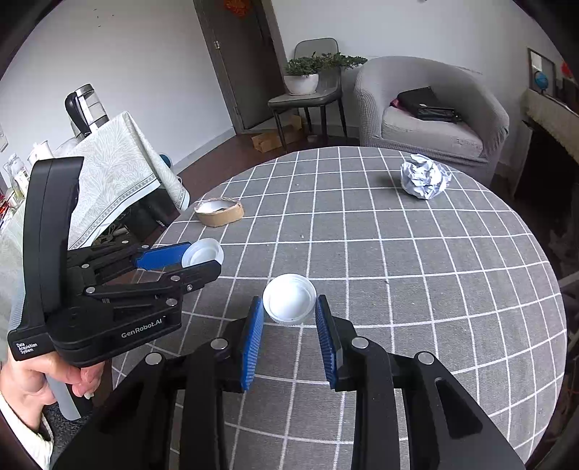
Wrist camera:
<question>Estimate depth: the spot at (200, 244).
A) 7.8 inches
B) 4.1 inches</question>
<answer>A</answer>
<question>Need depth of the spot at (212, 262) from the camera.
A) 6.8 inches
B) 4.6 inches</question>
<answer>A</answer>
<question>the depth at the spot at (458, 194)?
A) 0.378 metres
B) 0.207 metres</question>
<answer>B</answer>
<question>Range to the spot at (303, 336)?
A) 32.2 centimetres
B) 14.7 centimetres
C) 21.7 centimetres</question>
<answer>B</answer>
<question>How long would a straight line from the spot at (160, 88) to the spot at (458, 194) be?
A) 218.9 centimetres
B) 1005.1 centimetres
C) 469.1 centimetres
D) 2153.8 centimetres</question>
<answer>A</answer>
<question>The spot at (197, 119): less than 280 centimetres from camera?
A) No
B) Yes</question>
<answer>B</answer>
